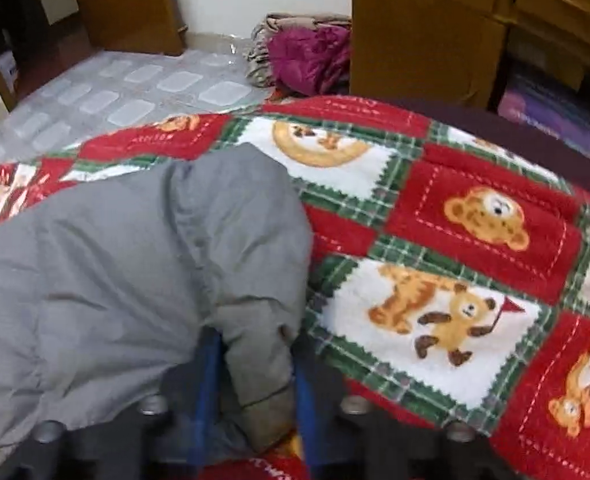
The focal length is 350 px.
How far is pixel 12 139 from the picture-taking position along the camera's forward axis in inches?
49.17

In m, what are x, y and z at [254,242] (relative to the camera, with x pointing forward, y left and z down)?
(0.110, 0.013, 0.001)

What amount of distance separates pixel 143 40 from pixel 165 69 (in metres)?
0.453

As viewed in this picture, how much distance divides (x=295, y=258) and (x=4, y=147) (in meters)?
1.843

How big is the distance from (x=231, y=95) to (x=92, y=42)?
152.1 centimetres

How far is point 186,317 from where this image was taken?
0.350 feet

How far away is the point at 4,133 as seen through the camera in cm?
129.4

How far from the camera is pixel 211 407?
0.081 metres

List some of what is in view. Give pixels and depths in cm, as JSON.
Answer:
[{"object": "sleeve cuff", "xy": [260, 376], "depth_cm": 9.4}]

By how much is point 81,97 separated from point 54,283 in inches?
68.54

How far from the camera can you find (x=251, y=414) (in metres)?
0.092

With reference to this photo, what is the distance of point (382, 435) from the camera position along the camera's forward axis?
2.53 inches

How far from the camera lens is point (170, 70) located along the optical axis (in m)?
1.438

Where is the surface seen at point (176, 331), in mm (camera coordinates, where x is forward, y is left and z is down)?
(105, 38, 30)

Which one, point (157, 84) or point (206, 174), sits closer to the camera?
point (206, 174)

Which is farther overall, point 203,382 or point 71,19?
point 71,19

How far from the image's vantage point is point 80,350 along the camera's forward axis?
0.304ft

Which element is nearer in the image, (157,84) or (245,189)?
(245,189)
